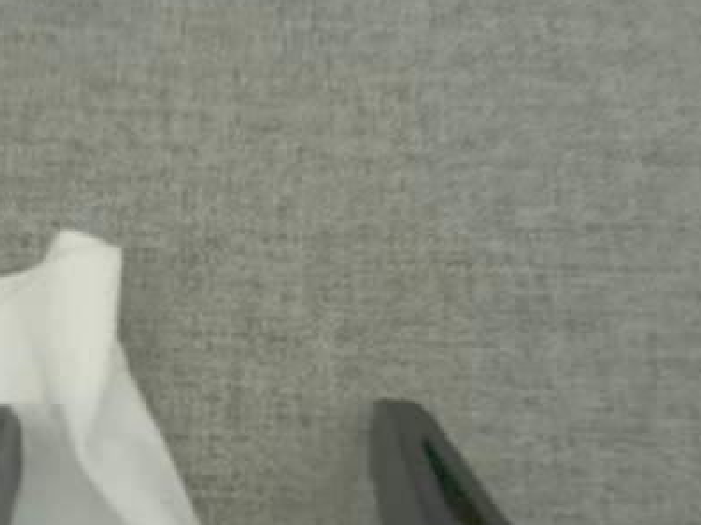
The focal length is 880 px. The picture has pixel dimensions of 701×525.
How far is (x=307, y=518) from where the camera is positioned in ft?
0.340

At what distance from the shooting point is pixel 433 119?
0.129m

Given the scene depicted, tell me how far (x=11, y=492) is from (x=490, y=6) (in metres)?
0.097

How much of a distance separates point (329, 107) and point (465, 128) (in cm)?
1.9

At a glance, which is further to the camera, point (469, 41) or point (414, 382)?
point (469, 41)

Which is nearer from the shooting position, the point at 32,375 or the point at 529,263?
the point at 32,375

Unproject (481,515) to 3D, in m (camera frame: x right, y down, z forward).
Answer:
(0.013, 0.025, 0.089)

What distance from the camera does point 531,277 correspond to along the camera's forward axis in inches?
4.81

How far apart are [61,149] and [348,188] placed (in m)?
0.039

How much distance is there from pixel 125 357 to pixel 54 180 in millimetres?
27

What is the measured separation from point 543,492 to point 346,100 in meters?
0.058

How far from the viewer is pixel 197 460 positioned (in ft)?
0.339

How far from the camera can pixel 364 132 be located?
0.126m

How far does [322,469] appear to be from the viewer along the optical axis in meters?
0.106

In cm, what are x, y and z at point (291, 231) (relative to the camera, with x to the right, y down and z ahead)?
(-0.8, -0.4, 11.8)

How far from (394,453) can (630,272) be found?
1.83 inches

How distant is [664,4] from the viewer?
0.145 meters

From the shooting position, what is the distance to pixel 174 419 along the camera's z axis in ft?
0.343

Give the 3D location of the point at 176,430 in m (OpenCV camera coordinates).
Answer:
(-0.021, 0.020, 0.104)

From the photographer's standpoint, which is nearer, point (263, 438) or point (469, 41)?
point (263, 438)

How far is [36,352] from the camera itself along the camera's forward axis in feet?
0.339
